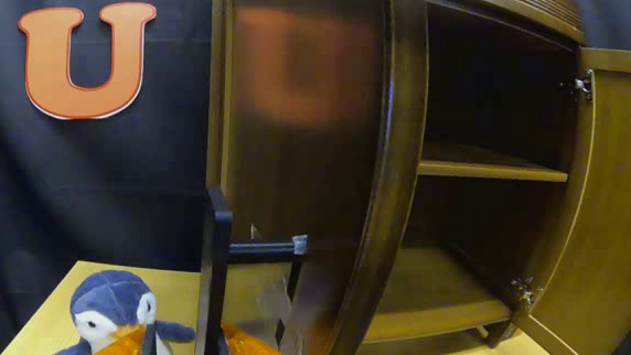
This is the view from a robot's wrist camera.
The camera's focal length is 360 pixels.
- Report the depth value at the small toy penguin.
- It's roughly 0.282 m from the lens.
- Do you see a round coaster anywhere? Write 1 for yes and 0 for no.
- 0
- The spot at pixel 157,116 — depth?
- Maybe 0.659 m.
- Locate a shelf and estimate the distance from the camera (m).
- 485,164, 0.427 m
